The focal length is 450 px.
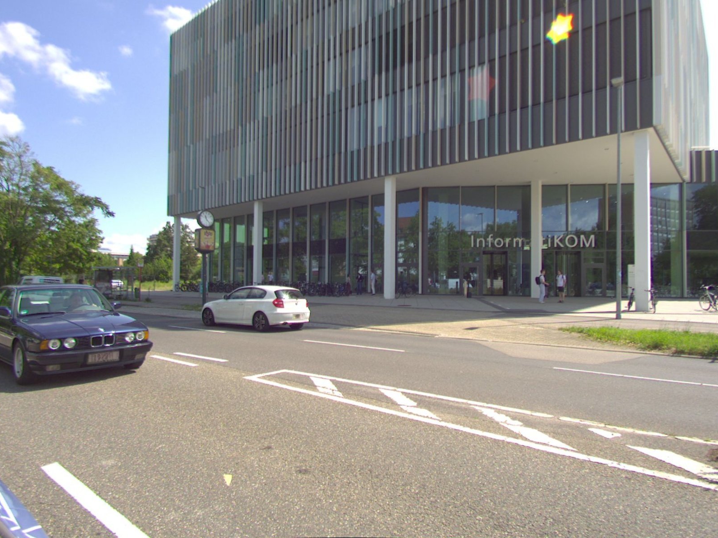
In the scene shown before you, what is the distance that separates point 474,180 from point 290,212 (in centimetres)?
1856

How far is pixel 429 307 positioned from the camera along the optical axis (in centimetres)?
2383

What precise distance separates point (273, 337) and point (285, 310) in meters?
0.98

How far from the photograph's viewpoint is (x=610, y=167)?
27246mm

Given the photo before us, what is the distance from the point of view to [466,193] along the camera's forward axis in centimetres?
3293

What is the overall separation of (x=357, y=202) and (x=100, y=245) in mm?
44809

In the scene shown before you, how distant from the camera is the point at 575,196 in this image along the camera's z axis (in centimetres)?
3620

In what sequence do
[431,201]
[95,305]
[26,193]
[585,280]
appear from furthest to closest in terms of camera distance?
[26,193]
[431,201]
[585,280]
[95,305]

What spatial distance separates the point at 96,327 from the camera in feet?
22.8

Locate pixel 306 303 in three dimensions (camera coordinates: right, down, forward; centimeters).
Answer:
(-153, 97, 1306)

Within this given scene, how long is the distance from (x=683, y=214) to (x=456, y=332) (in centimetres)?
2631

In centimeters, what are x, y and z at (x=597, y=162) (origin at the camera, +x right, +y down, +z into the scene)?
(1377, -601, 2608)

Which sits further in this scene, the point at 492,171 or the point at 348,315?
the point at 492,171

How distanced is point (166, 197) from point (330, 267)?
72.0ft

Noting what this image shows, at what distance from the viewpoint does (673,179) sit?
30.5m

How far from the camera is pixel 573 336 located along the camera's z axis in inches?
502

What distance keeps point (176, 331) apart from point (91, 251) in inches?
1864

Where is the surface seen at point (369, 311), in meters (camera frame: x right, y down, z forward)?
(0.51, 2.00, 21.54)

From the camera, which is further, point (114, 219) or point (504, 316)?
point (114, 219)

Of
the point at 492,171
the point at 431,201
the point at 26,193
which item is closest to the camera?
the point at 492,171

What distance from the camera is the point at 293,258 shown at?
4213 cm

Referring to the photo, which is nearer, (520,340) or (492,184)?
(520,340)

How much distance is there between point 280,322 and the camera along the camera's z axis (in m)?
13.0
